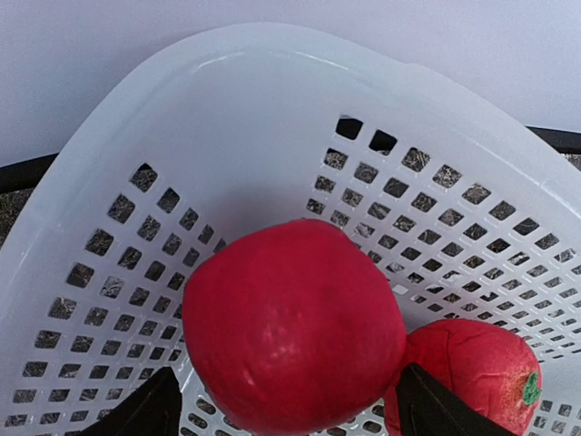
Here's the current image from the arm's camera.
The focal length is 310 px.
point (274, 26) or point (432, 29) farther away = point (432, 29)
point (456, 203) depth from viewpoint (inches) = 3.3
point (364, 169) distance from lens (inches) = 3.7
